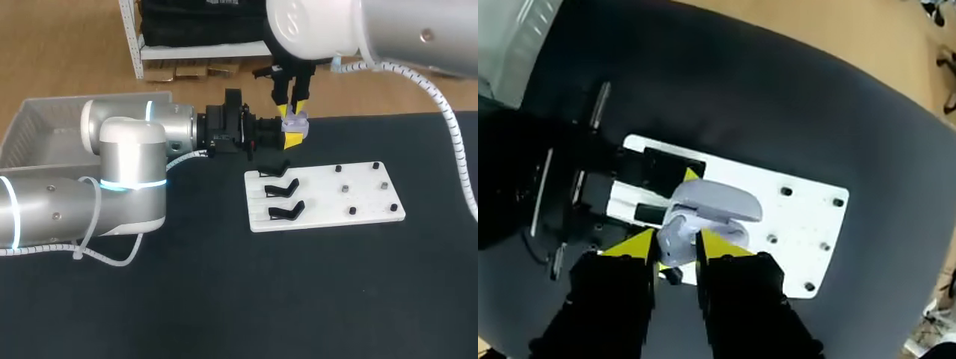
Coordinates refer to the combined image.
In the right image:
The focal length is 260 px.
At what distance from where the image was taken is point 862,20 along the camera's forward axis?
1.124 metres

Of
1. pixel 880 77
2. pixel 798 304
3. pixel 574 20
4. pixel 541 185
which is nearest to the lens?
pixel 541 185

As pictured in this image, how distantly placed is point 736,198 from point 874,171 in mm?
307

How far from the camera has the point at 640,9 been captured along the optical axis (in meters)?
0.279

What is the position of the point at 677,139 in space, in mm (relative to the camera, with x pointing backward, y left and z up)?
(-298, 46, 46)

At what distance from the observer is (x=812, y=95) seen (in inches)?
12.52

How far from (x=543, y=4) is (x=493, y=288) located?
1.412 ft

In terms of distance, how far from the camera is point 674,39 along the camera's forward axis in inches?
11.38

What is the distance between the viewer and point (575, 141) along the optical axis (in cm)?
12.9

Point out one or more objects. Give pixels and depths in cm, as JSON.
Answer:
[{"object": "pale lavender earbud", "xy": [674, 237], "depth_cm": 11.4}, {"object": "grey box", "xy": [505, 0], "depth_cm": 24.6}]

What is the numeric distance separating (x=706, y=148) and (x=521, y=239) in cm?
27.7

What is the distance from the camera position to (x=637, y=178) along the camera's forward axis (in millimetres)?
145

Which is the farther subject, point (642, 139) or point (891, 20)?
point (891, 20)

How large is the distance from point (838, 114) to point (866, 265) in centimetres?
23.5

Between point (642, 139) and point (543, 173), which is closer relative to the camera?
point (543, 173)

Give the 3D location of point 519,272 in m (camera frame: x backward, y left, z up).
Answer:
(-0.276, 0.271, -0.148)

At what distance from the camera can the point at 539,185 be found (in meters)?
0.123

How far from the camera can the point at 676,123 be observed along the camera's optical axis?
296 millimetres
